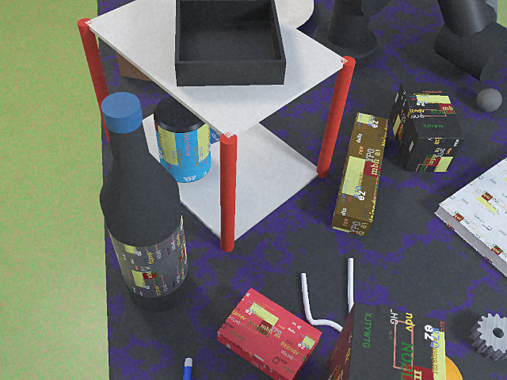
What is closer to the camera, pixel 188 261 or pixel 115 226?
pixel 115 226

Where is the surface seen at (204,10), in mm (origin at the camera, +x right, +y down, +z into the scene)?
(-60, -220, 621)

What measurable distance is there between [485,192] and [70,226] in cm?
123.2

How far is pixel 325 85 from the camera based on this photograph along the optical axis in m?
0.89

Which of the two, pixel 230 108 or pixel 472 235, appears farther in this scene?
pixel 472 235

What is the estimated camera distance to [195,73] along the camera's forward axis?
21.47 inches

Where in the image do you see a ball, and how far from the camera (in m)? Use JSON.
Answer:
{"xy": [489, 100], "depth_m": 0.835}

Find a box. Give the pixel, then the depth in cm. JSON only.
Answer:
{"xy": [360, 176], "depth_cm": 71.4}

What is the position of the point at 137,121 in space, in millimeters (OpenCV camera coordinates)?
(-92, -55, 404)

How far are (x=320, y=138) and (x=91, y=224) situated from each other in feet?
3.26

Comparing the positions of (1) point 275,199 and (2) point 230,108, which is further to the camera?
(1) point 275,199

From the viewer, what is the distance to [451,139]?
71.8 centimetres

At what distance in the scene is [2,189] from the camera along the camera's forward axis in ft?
5.37

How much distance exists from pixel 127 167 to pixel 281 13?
0.69m

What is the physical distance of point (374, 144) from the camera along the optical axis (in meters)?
0.75

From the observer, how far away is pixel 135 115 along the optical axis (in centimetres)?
39.8

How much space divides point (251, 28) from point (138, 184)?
0.930 feet

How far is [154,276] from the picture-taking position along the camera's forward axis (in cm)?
54.4

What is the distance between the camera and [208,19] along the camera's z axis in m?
0.63
